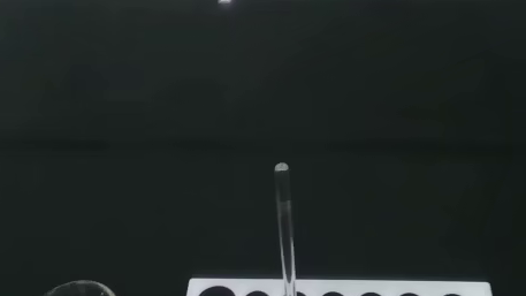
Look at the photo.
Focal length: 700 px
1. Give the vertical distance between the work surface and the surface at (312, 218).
approximately 0mm
